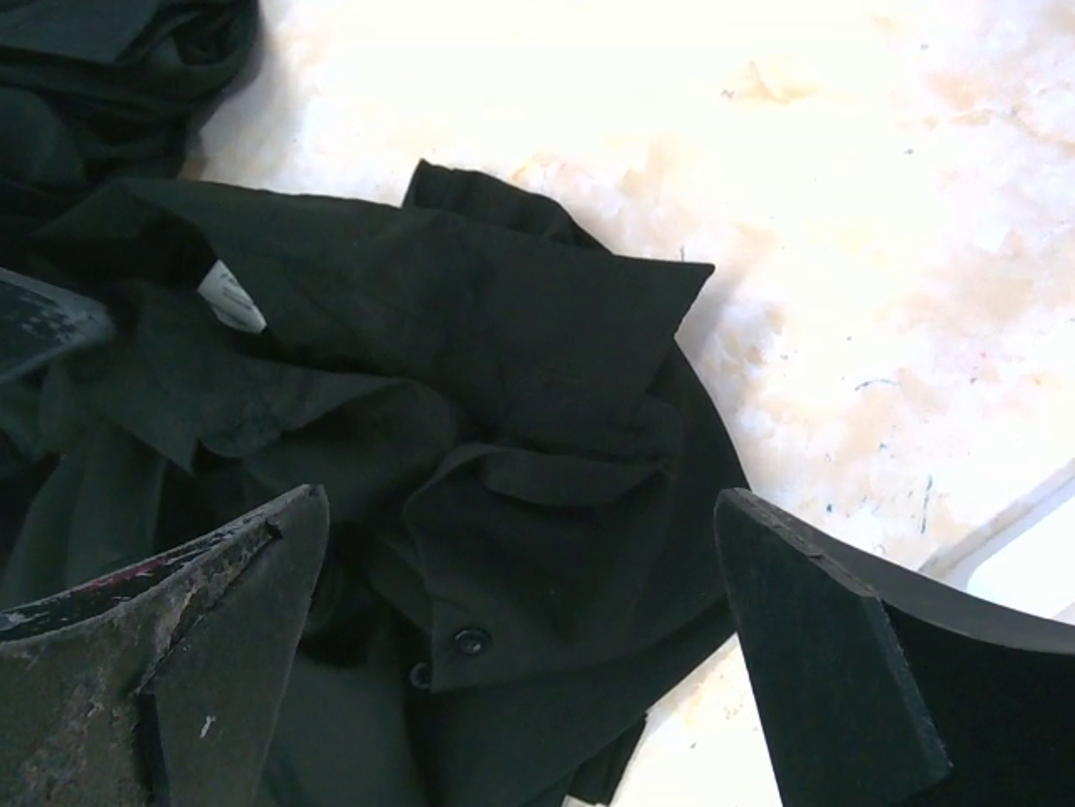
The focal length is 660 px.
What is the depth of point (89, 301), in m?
0.230
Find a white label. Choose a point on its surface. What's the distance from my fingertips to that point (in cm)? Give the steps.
Where the fingertips would meet: at (520, 498), depth ≈ 14.9 cm
White label: at (232, 306), depth ≈ 27.9 cm
Forward = object depth - fingertip depth = 27.9 - 14.9 = 13.0 cm
Right of the fingertips ≈ -12.6 cm
Down from the fingertips ≈ -6.4 cm
Straight-line distance = sqrt(forward^2 + right^2 + down^2) = sqrt(13.0^2 + (-12.6)^2 + (-6.4)^2) = 19.2 cm
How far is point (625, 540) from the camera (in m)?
0.251
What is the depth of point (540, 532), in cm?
25.1
